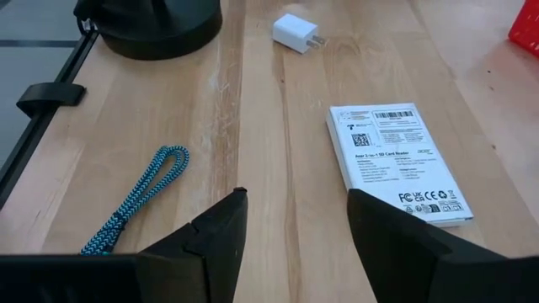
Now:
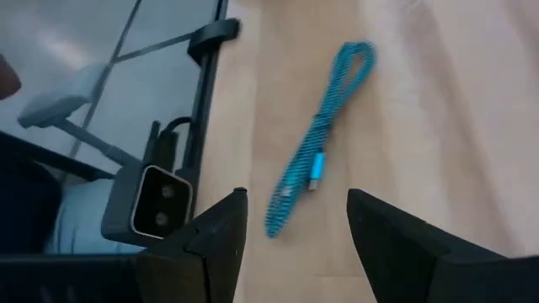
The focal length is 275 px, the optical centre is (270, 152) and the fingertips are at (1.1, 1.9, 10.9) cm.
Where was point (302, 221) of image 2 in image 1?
out of view
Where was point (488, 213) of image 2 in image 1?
out of view
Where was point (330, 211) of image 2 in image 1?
out of view
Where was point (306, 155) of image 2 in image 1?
[91, 252]
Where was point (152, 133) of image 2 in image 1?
out of view
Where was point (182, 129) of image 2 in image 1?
out of view
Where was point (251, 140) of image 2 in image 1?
[51, 221]
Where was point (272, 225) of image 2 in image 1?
out of view
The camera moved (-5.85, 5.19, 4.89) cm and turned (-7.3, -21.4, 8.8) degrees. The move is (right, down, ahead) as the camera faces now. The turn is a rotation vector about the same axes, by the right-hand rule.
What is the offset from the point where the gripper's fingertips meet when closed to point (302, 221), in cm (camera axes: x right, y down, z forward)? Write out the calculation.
Same point in image 1: out of view, so can't triangulate
Depth by eye ≈ 16.9 cm
Right of the camera = (x - centre x) * depth / focal length = (302 - 270) * 16.9 / 275 = 2.0 cm
Down from the camera = (y - centre y) * depth / focal length = (221 - 152) * 16.9 / 275 = 4.2 cm
Offset = (right, down, depth) - fingertips = (2.0, 4.2, 16.9) - (1.1, 1.9, 10.9) = (0.9, 2.3, 6.0) cm
If I closed now, would that point be between the fingertips? no
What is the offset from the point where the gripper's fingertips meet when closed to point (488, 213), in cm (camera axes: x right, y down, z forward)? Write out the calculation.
Same point in image 1: out of view, so can't triangulate
Depth by eye ≈ 13.6 cm
Right of the camera = (x - centre x) * depth / focal length = (488 - 270) * 13.6 / 275 = 10.8 cm
Down from the camera = (y - centre y) * depth / focal length = (213 - 152) * 13.6 / 275 = 3.0 cm
Offset = (right, down, depth) - fingertips = (10.8, 3.0, 13.6) - (1.1, 1.9, 10.9) = (9.7, 1.1, 2.7) cm
If I closed now, would that point be between the fingertips? no
